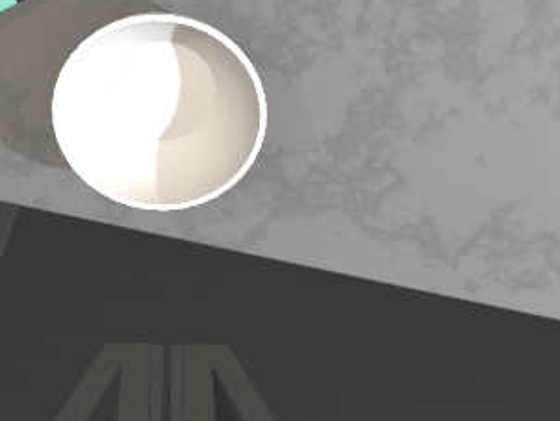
(1) I need to know which is nearer the camera, the spot at pixel <345, 416> or the spot at pixel <321, 0>. Use a full sentence.
Solution: Comparing the spot at pixel <345, 416> with the spot at pixel <321, 0>, the nearer to the camera is the spot at pixel <321, 0>.
(2) I need to know which is nearer the camera, the spot at pixel <154, 303> or the bowl at pixel <160, 112>. Use a full sentence.
Solution: Comparing the spot at pixel <154, 303> with the bowl at pixel <160, 112>, the nearer to the camera is the bowl at pixel <160, 112>.
(3) What's the depth of the spot at pixel <295, 260> in this frame (metres)? Use a full sentence.
Solution: The distance from the camera to the spot at pixel <295, 260> is 0.537 m.
(4) Judging from the image, how far is the spot at pixel <321, 0> from the spot at pixel <295, 260> (metres)? Use a full sentence.
Solution: In the real scene, the spot at pixel <321, 0> and the spot at pixel <295, 260> are separated by 0.149 m, point to point.
(5) Find the distance between the spot at pixel <375, 125> and the camera. (in metres) Use a full sentence.
Solution: The estimated depth of the spot at pixel <375, 125> from the camera is 0.499 m.
